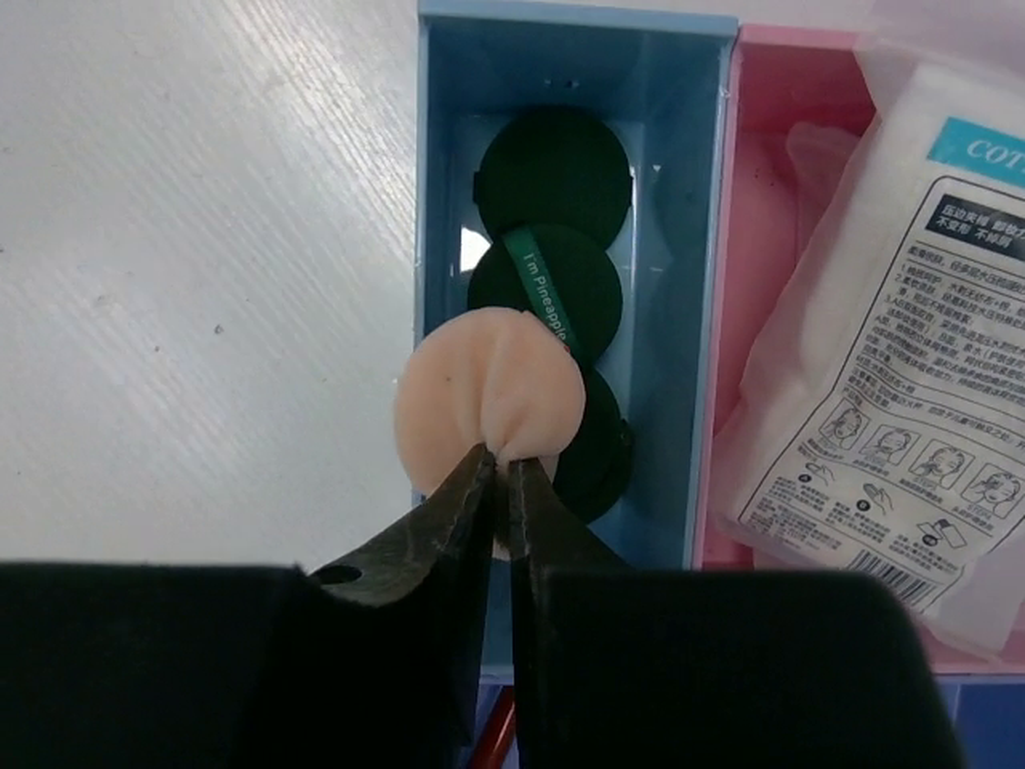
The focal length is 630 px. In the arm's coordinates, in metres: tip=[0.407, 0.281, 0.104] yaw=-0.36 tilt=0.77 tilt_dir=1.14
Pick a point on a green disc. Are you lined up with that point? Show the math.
Green disc: pixel (556, 167)
Spot straight below the gripper: (496, 410)
Gap right in the image ≈ 0.020 m
Gap up in the image ≈ 0.083 m
Image right, in the arm's axes = (cos(yaw), sin(yaw)) = (cos(-0.36), sin(-0.36)) = (0.936, -0.352)
Image up, in the arm's axes = (-sin(yaw), cos(yaw)) = (0.352, 0.936)
Move = gap right × image right + gap up × image up = 0.020 × (0.936, -0.352) + 0.083 × (0.352, 0.936) = (0.048, 0.071) m
Goal = tip + move = (0.407, 0.281) + (0.048, 0.071) = (0.455, 0.352) m
Distance to move = √(0.048² + 0.071²) = 0.086 m
Lined up (within 0.02 m)? 0.086 ≥ 0.02, so no
